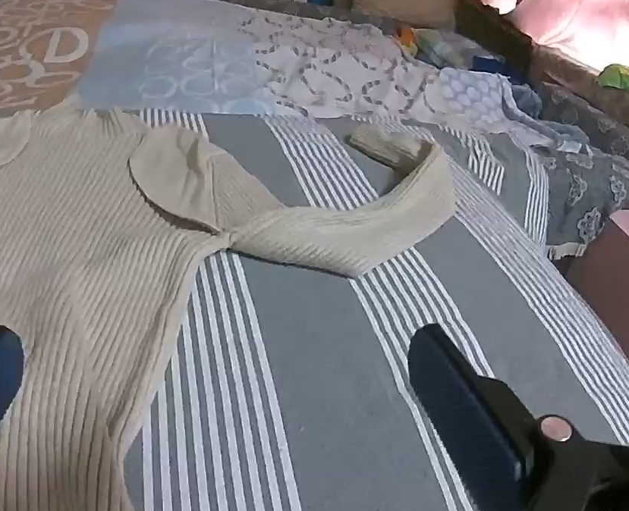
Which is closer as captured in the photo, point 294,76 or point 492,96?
point 294,76

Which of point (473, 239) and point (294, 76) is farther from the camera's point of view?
point (294, 76)

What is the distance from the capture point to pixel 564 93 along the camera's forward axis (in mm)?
1612

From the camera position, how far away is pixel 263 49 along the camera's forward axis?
1.248 metres

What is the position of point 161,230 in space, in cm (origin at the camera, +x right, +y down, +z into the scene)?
(-12.9, -2.0, 38.0)

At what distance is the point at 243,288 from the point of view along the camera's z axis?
14.48 inches

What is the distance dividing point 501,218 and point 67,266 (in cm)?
47.9

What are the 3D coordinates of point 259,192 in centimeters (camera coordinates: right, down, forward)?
(-5.4, -6.3, 46.5)

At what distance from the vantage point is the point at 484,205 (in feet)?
1.863

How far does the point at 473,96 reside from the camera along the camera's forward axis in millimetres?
1371

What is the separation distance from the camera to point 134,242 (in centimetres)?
36.0

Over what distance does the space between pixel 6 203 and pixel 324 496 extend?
14.49 inches

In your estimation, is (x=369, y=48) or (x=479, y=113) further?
(x=369, y=48)

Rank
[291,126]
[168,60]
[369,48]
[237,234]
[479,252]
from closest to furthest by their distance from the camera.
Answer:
[237,234]
[479,252]
[291,126]
[168,60]
[369,48]

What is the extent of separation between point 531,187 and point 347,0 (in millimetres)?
2019

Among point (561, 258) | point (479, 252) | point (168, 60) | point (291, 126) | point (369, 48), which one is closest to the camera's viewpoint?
point (479, 252)

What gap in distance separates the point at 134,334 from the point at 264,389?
9.3 cm

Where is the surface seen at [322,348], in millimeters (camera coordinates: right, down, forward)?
(8, 67, 337)

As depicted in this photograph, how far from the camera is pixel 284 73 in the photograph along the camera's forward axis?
117.9 centimetres

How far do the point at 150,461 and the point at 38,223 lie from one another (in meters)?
0.243

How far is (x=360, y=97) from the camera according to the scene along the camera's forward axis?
1229 mm

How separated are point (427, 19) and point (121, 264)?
2.405m

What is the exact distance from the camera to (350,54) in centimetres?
134.3
